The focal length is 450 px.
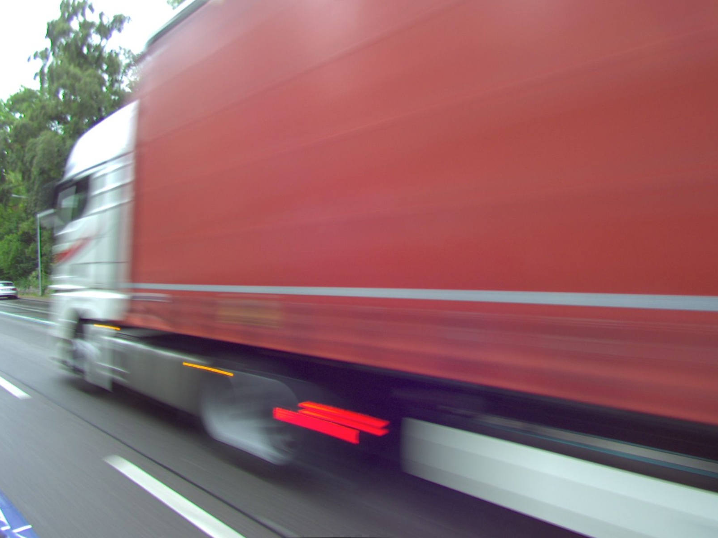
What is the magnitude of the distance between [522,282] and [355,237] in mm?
1091

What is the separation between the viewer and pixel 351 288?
2.58 m

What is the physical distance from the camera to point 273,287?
3049 millimetres

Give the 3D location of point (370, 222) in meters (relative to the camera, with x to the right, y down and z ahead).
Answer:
(0.07, -0.26, 2.62)

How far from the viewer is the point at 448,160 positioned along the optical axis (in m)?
2.33

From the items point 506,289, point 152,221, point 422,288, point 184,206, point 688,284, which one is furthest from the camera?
point 184,206

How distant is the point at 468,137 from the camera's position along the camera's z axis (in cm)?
226

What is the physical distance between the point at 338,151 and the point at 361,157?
0.22 metres

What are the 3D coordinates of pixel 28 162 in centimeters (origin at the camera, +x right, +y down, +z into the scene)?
(-1773, -556, 2330)

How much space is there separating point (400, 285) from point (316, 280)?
2.14 feet

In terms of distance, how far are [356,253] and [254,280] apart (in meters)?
0.93

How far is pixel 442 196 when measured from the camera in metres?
2.37

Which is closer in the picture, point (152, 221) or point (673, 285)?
point (673, 285)

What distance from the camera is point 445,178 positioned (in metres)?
2.36

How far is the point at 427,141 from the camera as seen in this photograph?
7.90 feet

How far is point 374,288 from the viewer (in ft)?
8.10

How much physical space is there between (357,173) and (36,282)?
150 ft

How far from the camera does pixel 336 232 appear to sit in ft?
9.40

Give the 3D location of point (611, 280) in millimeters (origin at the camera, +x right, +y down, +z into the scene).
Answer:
(1003, 45, 1827)

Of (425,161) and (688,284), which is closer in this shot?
(688,284)

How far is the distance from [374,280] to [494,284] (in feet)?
2.44

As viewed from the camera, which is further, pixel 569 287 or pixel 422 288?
pixel 422 288

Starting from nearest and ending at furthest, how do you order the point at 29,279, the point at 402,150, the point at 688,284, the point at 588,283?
the point at 688,284 < the point at 588,283 < the point at 402,150 < the point at 29,279
